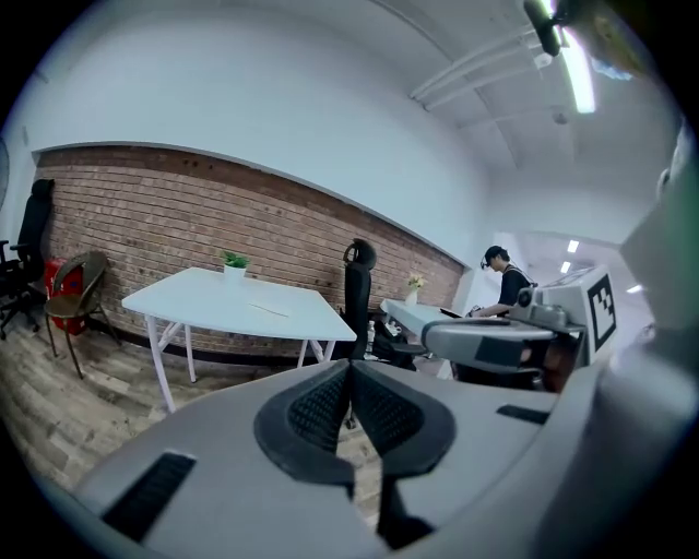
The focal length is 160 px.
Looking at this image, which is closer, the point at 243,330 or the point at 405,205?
the point at 243,330

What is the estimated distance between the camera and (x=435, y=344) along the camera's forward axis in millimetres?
101

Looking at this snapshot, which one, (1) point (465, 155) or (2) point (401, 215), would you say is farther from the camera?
(1) point (465, 155)

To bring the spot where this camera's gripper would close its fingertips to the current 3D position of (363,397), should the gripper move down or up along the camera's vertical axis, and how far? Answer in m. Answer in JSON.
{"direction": "down", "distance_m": 0.021}

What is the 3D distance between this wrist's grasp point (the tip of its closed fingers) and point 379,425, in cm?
4.7

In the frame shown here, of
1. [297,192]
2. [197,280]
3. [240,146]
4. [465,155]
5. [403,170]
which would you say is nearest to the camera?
[197,280]

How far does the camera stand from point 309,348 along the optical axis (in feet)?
4.537

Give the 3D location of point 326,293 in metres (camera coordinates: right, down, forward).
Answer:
(-0.196, 0.119, 1.342)

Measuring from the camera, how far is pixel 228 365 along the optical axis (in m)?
1.073

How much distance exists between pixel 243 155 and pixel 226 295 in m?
0.837

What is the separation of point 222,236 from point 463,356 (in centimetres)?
128.4

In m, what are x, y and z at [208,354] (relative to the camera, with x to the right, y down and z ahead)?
(-1.127, 0.603, 1.004)

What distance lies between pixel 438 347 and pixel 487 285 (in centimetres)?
319.2

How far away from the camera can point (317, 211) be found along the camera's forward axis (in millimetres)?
1167

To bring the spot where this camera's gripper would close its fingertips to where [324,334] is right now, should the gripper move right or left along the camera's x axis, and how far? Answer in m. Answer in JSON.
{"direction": "left", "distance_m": 0.096}

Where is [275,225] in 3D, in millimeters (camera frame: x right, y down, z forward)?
(-516, -372, 1063)

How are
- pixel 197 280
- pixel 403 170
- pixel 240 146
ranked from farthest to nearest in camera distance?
pixel 403 170 > pixel 240 146 > pixel 197 280

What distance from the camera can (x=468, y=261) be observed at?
2.016 meters

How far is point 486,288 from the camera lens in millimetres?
2332

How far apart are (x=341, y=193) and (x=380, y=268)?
2.497ft

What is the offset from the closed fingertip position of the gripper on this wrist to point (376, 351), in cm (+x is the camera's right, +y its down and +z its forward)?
(16.6, 42.4, 91.7)

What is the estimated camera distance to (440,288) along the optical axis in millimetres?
2075

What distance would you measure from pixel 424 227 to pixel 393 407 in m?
1.691

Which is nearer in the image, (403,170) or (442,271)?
(403,170)

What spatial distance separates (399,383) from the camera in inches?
2.86

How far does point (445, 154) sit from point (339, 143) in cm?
130.6

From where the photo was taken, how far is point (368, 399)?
84 millimetres
